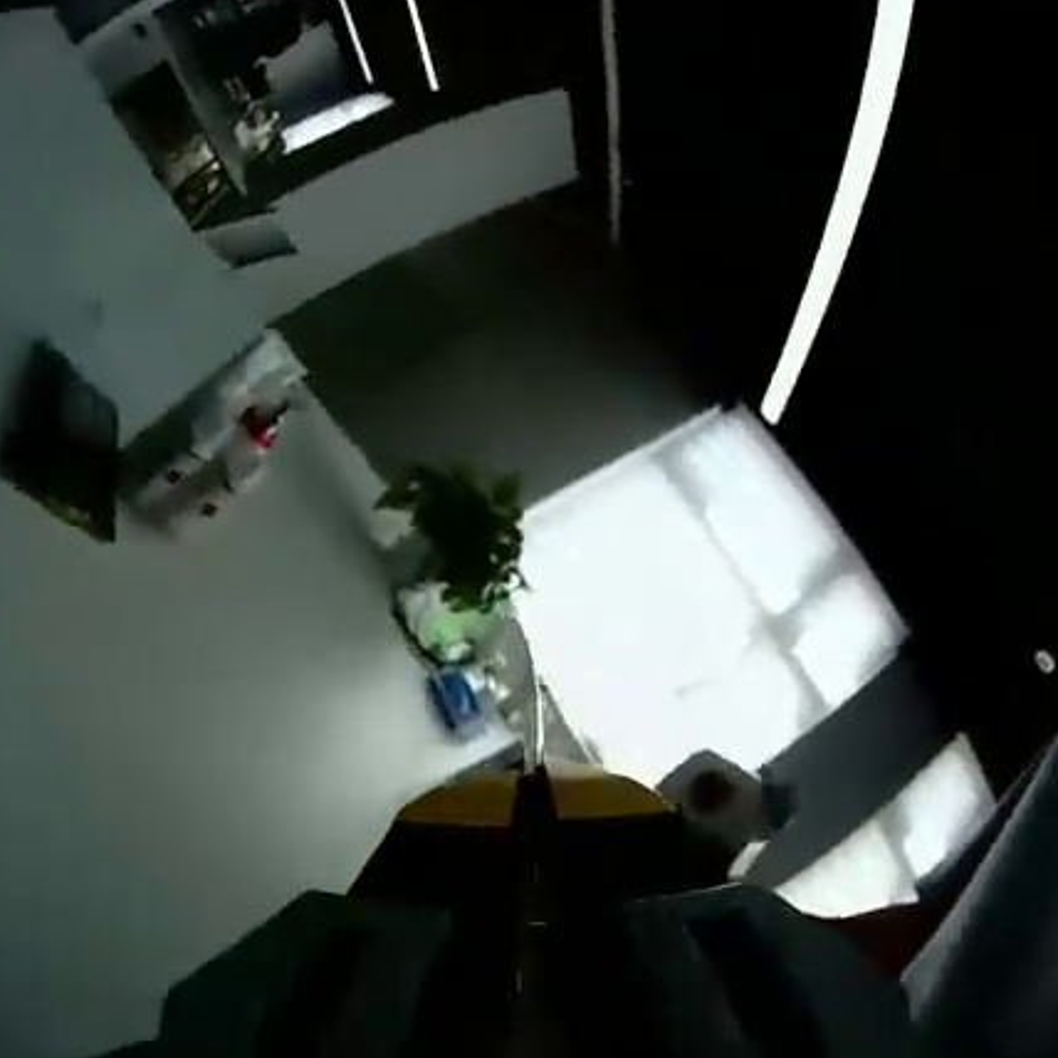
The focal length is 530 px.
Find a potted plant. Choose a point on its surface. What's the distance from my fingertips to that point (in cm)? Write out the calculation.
Where the fingertips would meet: at (522, 728), depth ≈ 12.4 cm
Potted plant: at (456, 582), depth ≈ 118.1 cm
Ahead = object depth - fingertip depth = 118.1 - 12.4 = 105.7 cm
Right of the fingertips ≈ -17.3 cm
Down from the fingertips ≈ 7.8 cm
Distance = sqrt(ahead^2 + right^2 + down^2) = sqrt(105.7^2 + (-17.3)^2 + 7.8^2) = 107.4 cm
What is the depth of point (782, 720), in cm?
229.9
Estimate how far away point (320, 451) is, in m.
1.136
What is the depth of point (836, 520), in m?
2.661
